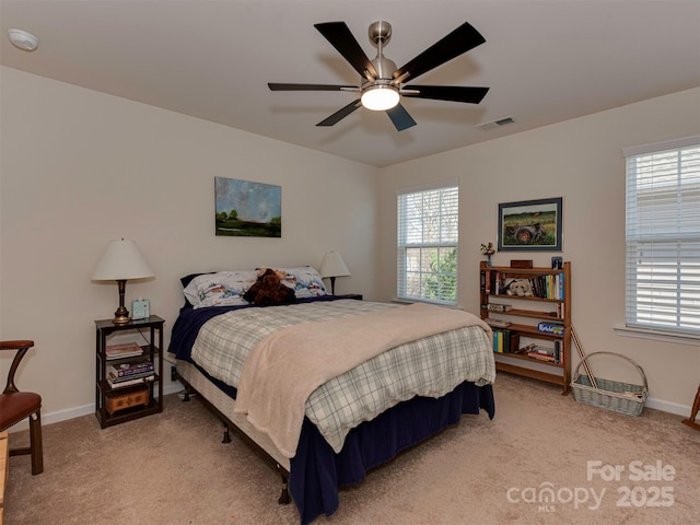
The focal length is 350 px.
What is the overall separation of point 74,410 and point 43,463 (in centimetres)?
76

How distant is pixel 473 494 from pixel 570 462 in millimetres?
777

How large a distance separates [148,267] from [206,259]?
75 centimetres

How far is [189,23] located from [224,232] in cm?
197

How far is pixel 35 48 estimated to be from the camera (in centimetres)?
226

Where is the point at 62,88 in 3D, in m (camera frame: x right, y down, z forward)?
(-2.24, -1.36, 2.71)

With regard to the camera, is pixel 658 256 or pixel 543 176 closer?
pixel 658 256

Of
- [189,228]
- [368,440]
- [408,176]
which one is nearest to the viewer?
[368,440]

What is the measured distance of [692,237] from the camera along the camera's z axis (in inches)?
110

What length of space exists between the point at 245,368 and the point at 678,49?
11.1 ft

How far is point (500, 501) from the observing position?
182 cm

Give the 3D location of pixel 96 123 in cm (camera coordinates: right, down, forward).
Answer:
(-209, -115, 286)

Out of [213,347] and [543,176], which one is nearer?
[213,347]

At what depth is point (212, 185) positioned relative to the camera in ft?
11.6

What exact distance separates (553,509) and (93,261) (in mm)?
3571

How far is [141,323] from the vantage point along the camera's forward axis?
9.06 ft

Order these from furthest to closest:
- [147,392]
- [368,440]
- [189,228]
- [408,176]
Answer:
[408,176] > [189,228] > [147,392] > [368,440]

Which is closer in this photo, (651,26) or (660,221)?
(651,26)

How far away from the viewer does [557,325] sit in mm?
3445

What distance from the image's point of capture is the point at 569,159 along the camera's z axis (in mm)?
3422

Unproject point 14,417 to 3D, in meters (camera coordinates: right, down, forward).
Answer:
(-1.74, 0.80, 1.80)

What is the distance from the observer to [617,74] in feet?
8.40

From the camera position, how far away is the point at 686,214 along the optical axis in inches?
112
